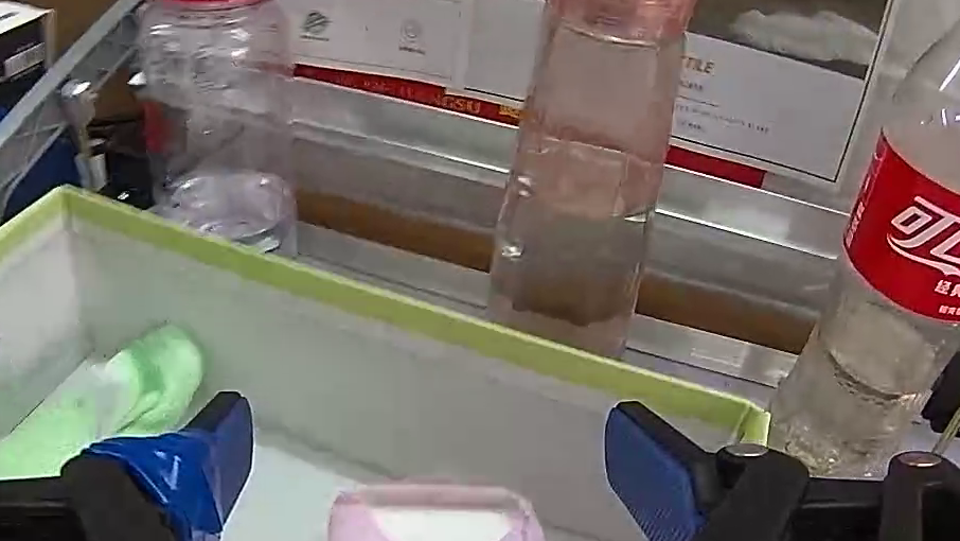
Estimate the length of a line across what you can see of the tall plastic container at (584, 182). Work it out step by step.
Actual size ≈ 5.2 cm
Edge pixels: (520, 128), (665, 156)
Apparent size = √((665 - 520)² + (156 - 128)²) = 148 px
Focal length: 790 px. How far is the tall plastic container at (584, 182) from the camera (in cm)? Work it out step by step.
Depth = focal length · actual size / apparent size = 790 · 5.2 / 148 = 27.8 cm
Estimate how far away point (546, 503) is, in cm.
26.7
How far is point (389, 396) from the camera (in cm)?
27.3
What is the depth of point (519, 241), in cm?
29.2
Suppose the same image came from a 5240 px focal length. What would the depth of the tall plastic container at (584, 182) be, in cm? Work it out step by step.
Depth = focal length · actual size / apparent size = 5240 · 5.2 / 148 = 184.1 cm
